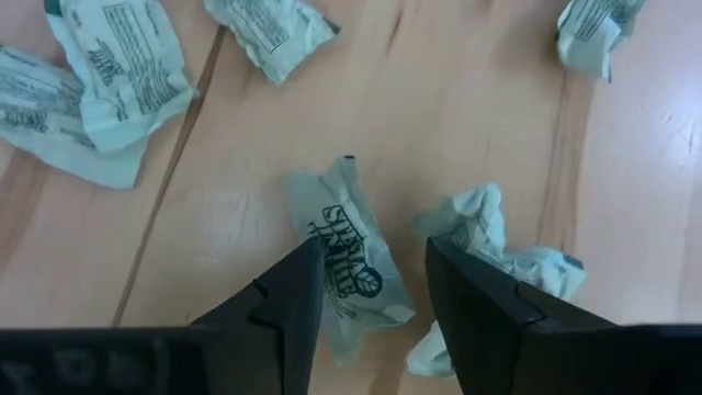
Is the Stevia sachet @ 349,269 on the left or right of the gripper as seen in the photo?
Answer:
left
